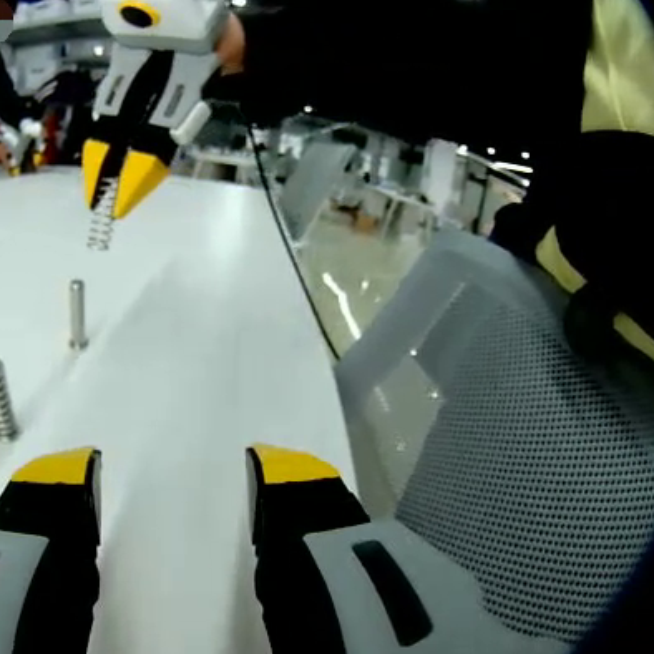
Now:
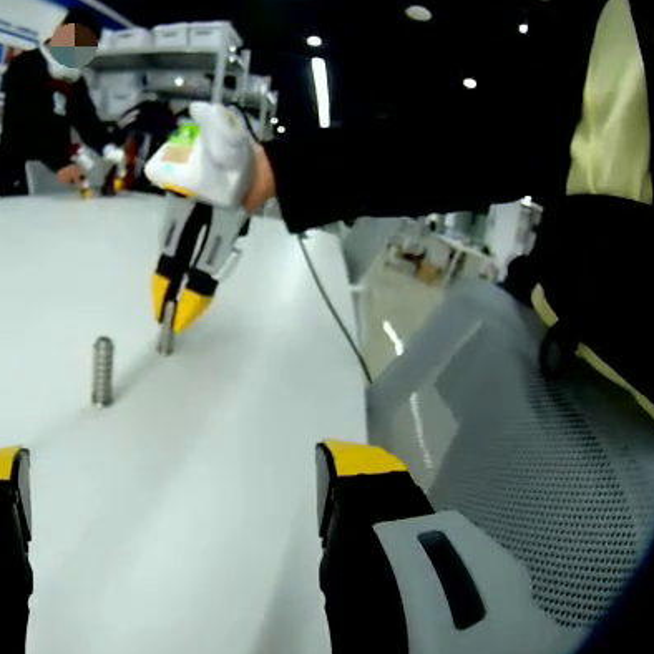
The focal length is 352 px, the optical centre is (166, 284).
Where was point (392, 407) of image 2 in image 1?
[366, 383]
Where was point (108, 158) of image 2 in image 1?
[26, 133]
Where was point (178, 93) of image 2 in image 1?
[98, 62]
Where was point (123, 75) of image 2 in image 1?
[41, 48]
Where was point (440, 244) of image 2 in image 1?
[376, 195]
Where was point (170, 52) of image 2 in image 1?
[88, 19]
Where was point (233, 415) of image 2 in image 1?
[176, 429]
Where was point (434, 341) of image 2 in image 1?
[414, 305]
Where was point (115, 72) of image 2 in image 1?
[32, 45]
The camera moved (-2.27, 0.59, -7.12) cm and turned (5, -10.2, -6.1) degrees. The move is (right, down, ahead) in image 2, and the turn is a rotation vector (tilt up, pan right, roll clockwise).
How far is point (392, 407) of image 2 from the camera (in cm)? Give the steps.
In image 1: (366, 383)
Lens distortion: too large to triangulate
Depth by eye: about 28.4 cm
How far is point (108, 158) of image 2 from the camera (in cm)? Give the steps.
In image 1: (26, 133)
Lens distortion: too large to triangulate
Depth by eye: about 152.8 cm
